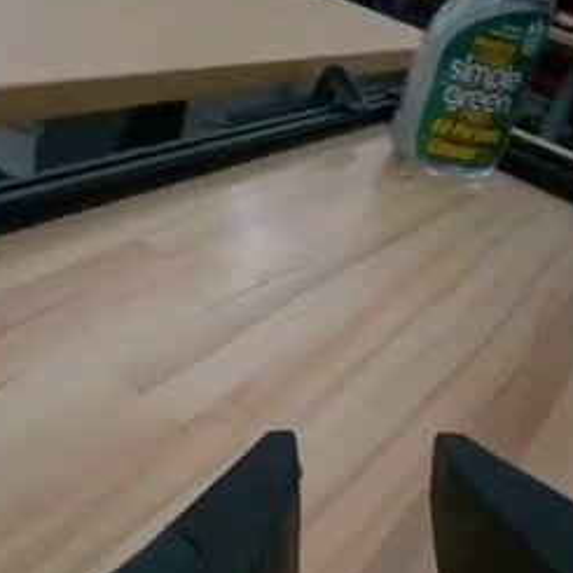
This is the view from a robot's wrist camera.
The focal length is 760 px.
- Give me a length estimate for the green label. Report lengths in centimetres. Return JSON.
- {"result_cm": 12.6}
